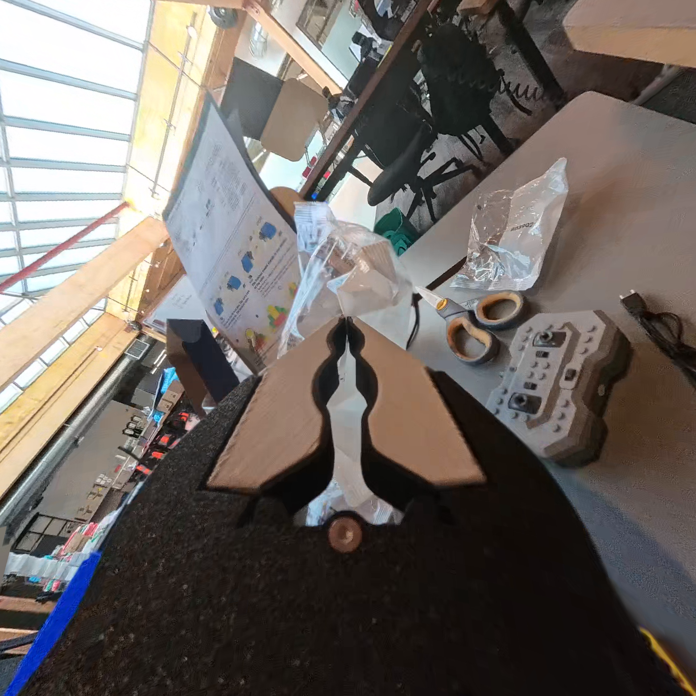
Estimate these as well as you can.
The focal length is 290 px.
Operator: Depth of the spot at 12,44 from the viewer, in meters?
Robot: approximately 4.097 m
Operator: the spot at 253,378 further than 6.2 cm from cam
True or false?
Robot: true
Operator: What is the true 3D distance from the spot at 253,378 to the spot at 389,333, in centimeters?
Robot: approximately 8.3 cm
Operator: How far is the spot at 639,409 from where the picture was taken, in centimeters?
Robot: approximately 17.4 cm
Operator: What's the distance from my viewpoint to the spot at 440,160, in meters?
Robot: approximately 2.464 m
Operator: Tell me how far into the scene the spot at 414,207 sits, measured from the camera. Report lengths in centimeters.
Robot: approximately 218.6 cm
